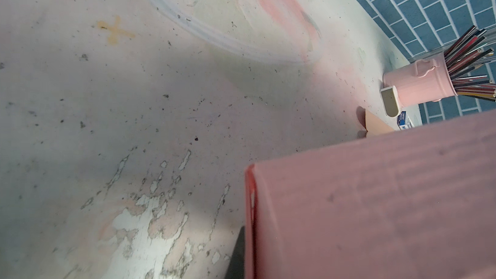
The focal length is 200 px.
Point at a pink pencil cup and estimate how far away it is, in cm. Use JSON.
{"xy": [422, 82], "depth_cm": 44.2}
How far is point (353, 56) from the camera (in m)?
0.428
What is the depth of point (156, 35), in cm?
17.6
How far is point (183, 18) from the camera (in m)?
0.195
